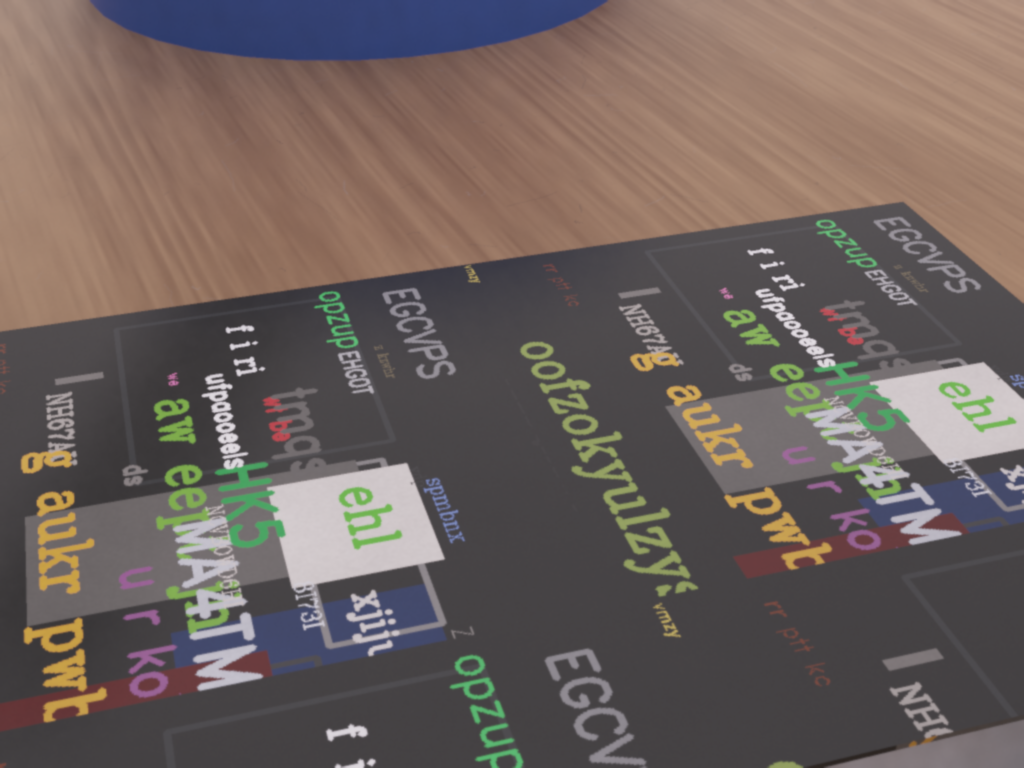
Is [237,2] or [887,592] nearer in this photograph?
[887,592]

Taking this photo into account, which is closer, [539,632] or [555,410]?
[539,632]

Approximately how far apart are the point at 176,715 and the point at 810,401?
12.5cm

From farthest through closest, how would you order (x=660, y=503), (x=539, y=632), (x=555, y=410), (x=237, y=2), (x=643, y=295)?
1. (x=237, y=2)
2. (x=643, y=295)
3. (x=555, y=410)
4. (x=660, y=503)
5. (x=539, y=632)

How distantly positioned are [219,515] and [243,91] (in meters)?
0.223

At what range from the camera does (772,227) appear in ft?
1.048

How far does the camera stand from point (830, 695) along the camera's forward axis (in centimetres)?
20.1

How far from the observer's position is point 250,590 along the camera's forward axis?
0.220 meters

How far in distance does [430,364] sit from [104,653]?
0.088 meters

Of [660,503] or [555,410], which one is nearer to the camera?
[660,503]

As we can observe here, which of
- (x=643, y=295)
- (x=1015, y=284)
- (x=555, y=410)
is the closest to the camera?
(x=555, y=410)

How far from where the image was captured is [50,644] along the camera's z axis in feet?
0.690

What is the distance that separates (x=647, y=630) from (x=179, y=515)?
0.078 meters

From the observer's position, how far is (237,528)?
0.762ft

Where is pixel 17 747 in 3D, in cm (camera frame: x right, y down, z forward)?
(-6.6, 4.8, 19.4)

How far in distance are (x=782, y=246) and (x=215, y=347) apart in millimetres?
121

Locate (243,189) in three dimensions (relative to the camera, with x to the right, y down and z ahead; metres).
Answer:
(-0.068, -0.050, 0.372)

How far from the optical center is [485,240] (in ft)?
1.140

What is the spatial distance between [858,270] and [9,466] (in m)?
0.171

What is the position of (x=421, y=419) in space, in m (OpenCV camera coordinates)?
(-0.016, 0.006, 0.258)

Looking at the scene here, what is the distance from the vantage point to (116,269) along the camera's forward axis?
337 mm

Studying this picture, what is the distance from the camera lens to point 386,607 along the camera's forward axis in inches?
8.52

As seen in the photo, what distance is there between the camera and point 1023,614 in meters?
0.214
